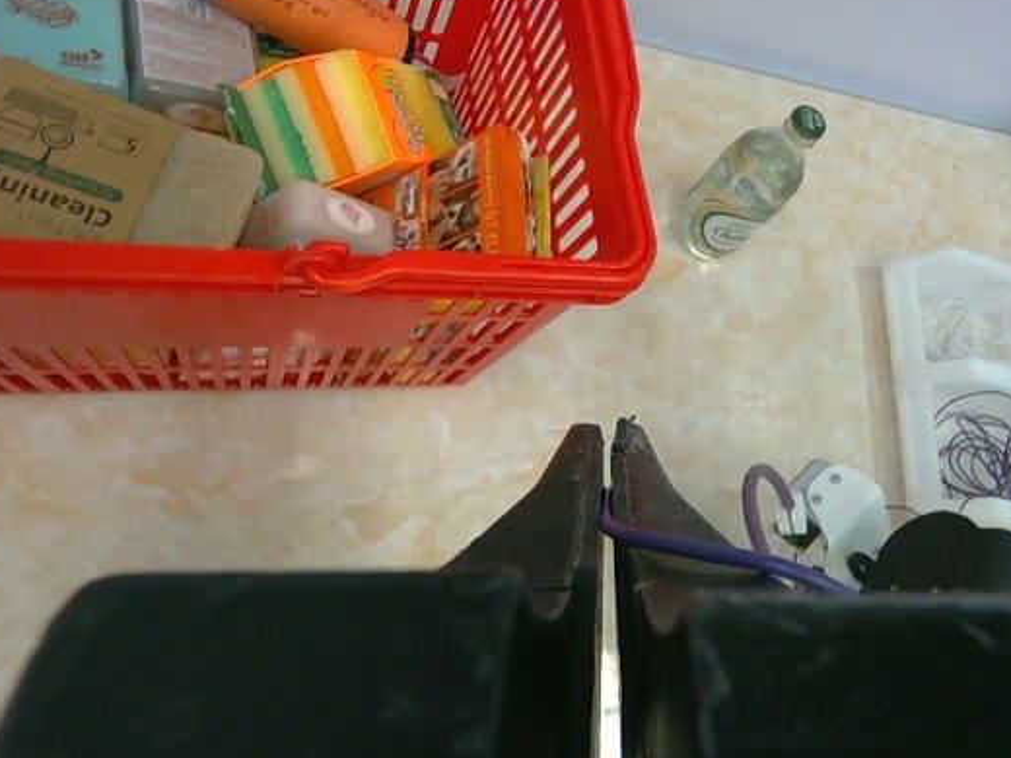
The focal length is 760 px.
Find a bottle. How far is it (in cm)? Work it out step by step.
Location: (753, 177)
Endpoints: (725, 151), (781, 207)
Span in pixels = sqrt((781 - 725)^2 + (207 - 151)^2) = 79 px
Physical span ≈ 6.3 cm
Depth = focal length * physical span / span in pixels = 760 * 6.3 / 79 = 60.6 cm
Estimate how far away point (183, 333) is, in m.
0.360
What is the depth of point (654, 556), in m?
0.083
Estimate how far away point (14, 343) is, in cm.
34.8
